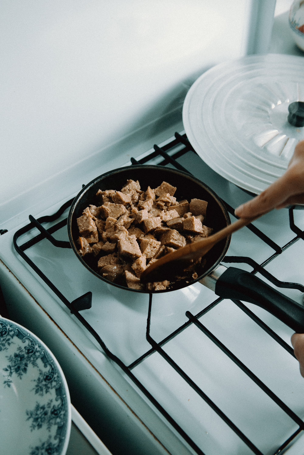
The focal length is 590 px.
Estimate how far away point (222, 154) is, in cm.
92.5
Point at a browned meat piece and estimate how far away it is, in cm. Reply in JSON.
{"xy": [86, 223], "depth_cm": 86.0}
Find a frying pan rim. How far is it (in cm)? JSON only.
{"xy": [146, 167], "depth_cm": 92.5}
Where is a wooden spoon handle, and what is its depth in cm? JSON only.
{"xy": [230, 229], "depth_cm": 71.8}
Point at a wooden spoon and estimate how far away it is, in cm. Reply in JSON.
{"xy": [188, 254], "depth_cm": 75.4}
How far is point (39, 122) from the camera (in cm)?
87.9
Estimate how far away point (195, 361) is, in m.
0.792
